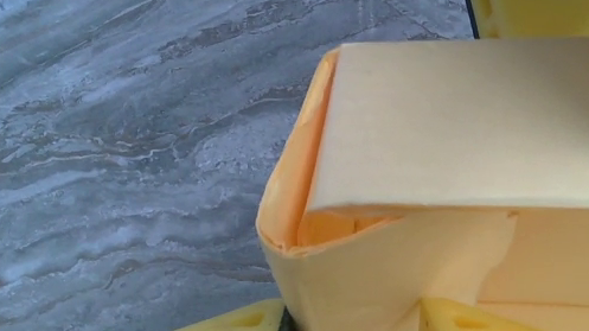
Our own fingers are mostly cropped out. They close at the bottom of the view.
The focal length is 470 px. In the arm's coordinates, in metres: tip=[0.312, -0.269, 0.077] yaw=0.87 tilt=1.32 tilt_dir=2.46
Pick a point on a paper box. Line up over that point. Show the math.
Paper box: pixel (381, 314)
Spot straight below the gripper: (357, 324)
Offset right in the picture ≈ 0.005 m
Offset up in the picture ≈ -0.006 m (measured parallel to the ground, though from here the point appears above the landing spot)
Picture right, in the arm's axes = (cos(yaw), sin(yaw)) = (cos(0.87), sin(0.87)) = (0.645, 0.764)
Picture up, in the arm's axes = (-sin(yaw), cos(yaw)) = (-0.764, 0.645)
Move = offset right × picture right + offset up × picture up = 0.005 × (0.645, 0.764) + (-0.006) × (-0.764, 0.645) = (0.008, 0.000) m
Target = tip + move = (0.312, -0.269) + (0.008, 0.000) = (0.320, -0.269) m
Length of the move = √(0.008² + 0.000²) = 0.008 m
Already lined up (within 0.02 m)? 0.008 < 0.02, so yes
